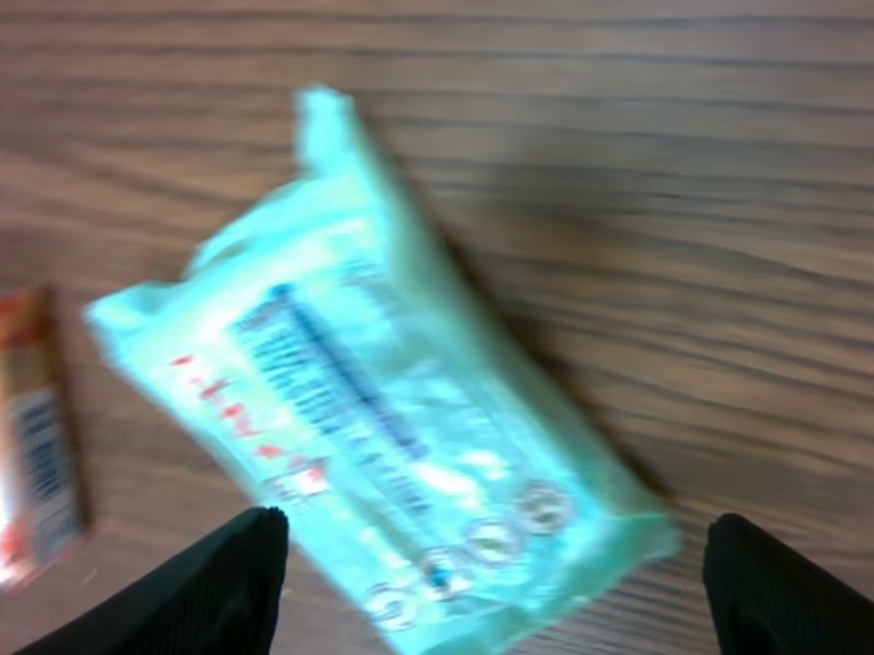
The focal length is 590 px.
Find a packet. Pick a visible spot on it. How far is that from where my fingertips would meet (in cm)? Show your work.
Where the fingertips would meet: pixel (498, 541), depth ≈ 9.5 cm
Packet: pixel (325, 355), depth ≈ 12.7 cm
Ahead = object depth - fingertip depth = 12.7 - 9.5 = 3.2 cm
Right of the fingertips ≈ -3.7 cm
Down from the fingertips ≈ -2.8 cm
Distance = √(ahead² + right² + down²) = √(3.2² + (-3.7)² + (-2.8)²) = 5.6 cm
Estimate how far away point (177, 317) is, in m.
0.129
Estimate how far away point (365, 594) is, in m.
0.140
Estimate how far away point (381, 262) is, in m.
0.122
